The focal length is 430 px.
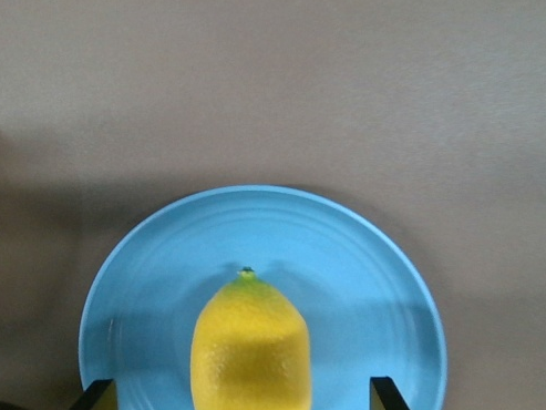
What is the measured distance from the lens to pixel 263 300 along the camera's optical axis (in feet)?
0.654

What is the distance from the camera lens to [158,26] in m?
0.232

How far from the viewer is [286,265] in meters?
0.230

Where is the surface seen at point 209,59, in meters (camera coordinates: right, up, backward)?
(-0.034, 0.077, -0.231)

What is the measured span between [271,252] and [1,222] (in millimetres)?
160

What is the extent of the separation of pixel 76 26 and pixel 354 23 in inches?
5.85

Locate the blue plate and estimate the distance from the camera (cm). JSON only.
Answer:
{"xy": [381, 293], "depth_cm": 22.3}

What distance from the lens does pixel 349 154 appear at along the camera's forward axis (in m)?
0.231

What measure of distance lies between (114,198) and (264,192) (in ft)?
0.296

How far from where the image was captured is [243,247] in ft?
0.752

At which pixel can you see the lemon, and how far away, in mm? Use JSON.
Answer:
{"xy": [249, 360], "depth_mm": 182}

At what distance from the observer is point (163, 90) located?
0.235 m

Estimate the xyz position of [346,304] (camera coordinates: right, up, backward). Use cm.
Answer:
(3.9, -5.4, -22.8)

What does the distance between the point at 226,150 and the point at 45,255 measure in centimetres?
12.4

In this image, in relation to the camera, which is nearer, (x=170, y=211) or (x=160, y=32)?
(x=170, y=211)

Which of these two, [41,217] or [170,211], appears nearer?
[170,211]

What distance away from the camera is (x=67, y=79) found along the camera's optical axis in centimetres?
23.8

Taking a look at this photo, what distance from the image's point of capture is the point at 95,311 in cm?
22.3
